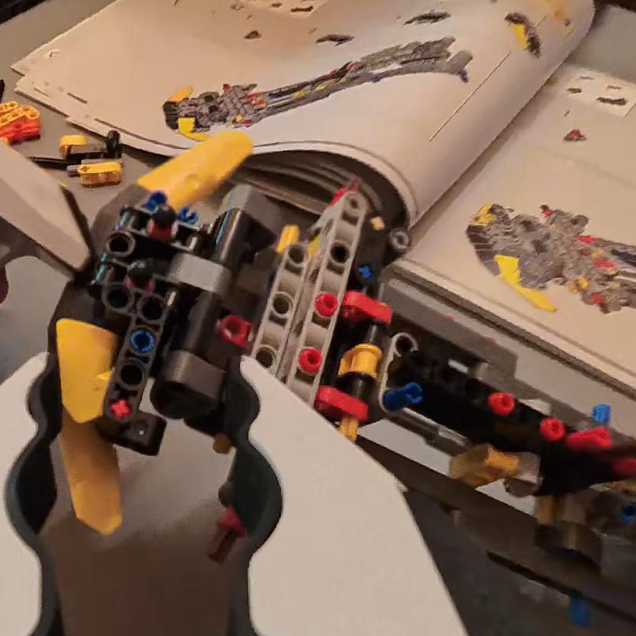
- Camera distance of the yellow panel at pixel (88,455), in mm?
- approximately 138 millimeters
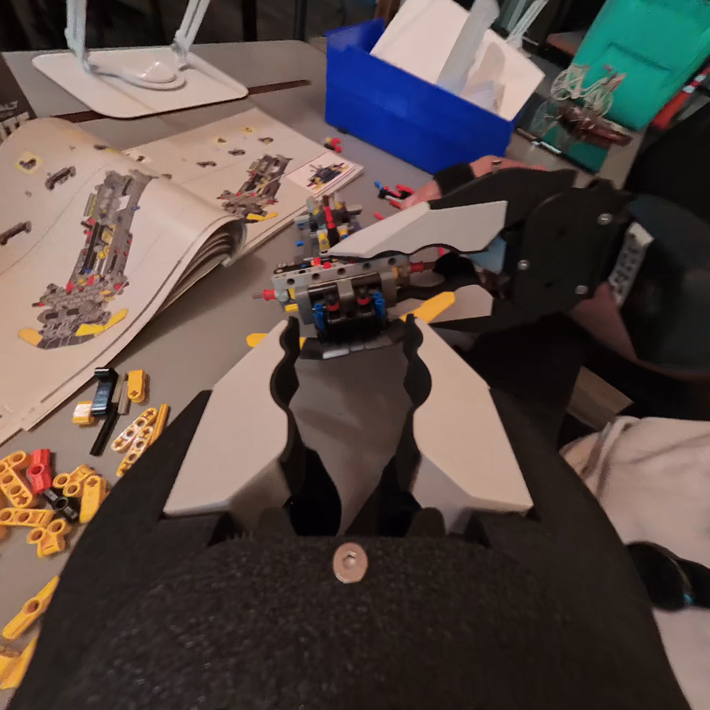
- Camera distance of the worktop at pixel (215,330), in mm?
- approximately 247 millimeters
